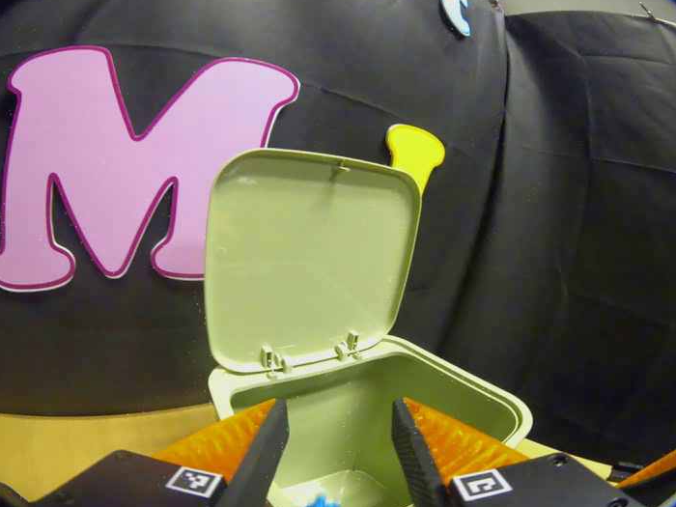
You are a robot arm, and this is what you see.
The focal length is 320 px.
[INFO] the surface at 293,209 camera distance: 22.0 cm
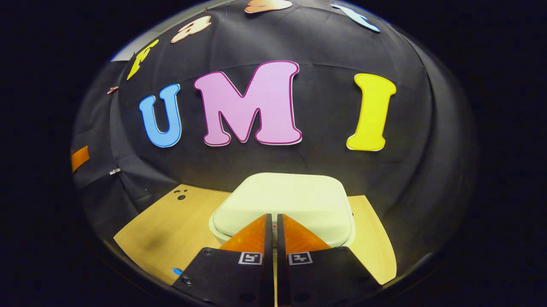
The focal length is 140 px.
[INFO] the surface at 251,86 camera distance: 34.0 cm
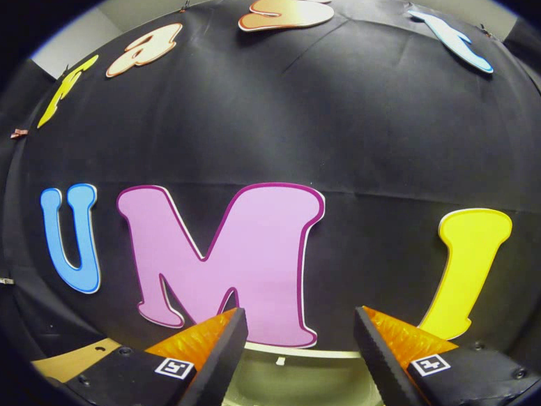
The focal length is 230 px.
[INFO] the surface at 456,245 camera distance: 22.3 cm
